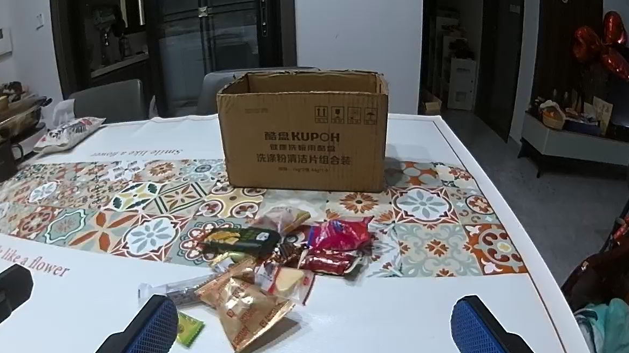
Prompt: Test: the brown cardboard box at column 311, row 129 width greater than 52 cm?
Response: no

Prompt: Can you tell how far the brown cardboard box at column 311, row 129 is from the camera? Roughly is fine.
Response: 44 cm

